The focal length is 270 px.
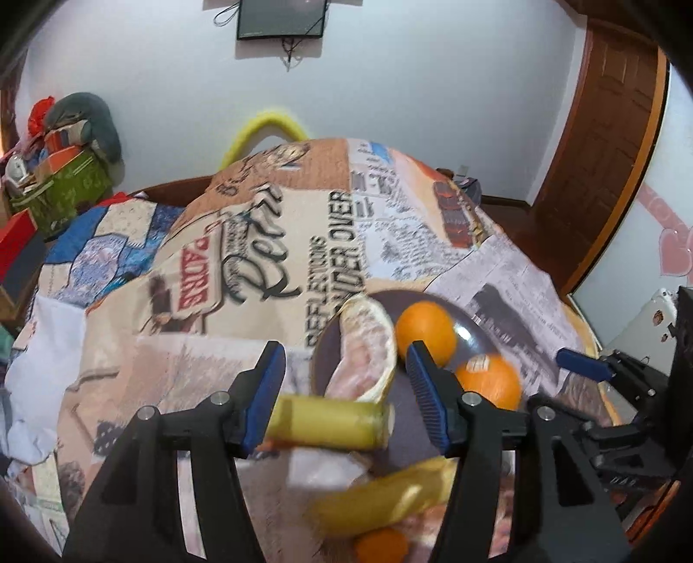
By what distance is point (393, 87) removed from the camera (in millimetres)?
1147

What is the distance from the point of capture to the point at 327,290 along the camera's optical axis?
0.308 m

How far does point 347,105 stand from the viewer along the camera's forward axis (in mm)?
1189

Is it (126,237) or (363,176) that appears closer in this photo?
(363,176)

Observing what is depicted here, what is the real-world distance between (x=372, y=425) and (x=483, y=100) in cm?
184.8

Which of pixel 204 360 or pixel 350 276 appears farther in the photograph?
pixel 350 276

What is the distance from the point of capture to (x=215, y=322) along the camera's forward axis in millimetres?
241

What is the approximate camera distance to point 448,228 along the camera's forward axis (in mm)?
446

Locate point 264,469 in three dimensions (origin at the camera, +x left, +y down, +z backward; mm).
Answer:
(62, 143, -156)

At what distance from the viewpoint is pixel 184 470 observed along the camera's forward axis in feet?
0.446

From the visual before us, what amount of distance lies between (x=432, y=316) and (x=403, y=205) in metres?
0.328

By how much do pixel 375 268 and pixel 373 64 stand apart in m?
1.277

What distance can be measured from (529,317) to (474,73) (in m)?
1.586

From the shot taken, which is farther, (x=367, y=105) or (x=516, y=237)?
(x=516, y=237)

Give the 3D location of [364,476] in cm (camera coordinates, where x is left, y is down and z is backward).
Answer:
(-1.3, 15.5, -16.7)

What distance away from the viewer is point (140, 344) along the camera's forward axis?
0.724ft

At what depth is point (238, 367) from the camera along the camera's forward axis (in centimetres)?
21.2

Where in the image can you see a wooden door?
(607,151)
